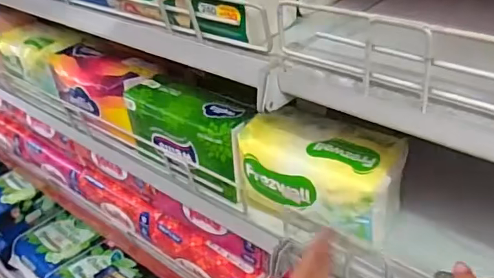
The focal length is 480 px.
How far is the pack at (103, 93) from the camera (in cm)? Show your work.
Edge pixels: (49, 61), (160, 71)
Real span ≈ 15.6 cm
Span in pixels = sqrt((160 - 49)^2 + (71 - 61)^2) = 111 px
Depth = focal length * real span / span in pixels = 480 * 15.6 / 111 = 67.5 cm
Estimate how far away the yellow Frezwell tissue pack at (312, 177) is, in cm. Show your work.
Edge pixels: (238, 151), (400, 196)
Real span ≈ 16.8 cm
Span in pixels = sqrt((400 - 238)^2 + (196 - 151)^2) = 168 px
Depth = focal length * real span / span in pixels = 480 * 16.8 / 168 = 48.0 cm
